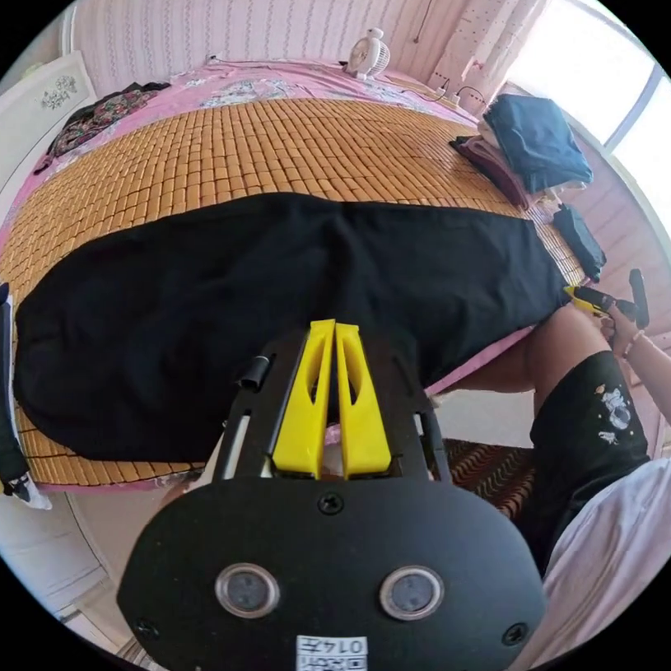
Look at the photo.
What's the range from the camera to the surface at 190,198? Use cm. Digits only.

25.8

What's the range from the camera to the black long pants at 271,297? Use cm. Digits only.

21.2

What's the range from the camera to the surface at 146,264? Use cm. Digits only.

18.7

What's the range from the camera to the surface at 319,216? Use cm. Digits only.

25.2

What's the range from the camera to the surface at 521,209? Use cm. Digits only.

42.9

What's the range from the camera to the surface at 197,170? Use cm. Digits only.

27.8

